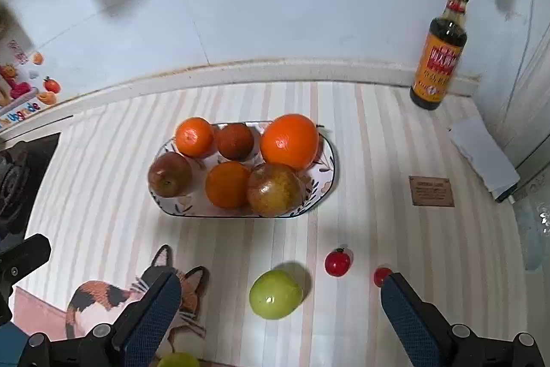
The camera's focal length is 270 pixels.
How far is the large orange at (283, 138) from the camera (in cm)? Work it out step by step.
Physical size ~ 7.6 cm
Endpoints: (262, 133), (320, 149)
Size in pixels = sqrt((320 - 262)**2 + (149 - 133)**2) = 60 px
Distance = focal length * physical size / size in pixels = 270 * 7.6 / 60 = 34.2 cm
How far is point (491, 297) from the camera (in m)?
0.274
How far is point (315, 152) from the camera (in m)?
0.334
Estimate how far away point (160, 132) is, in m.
0.447
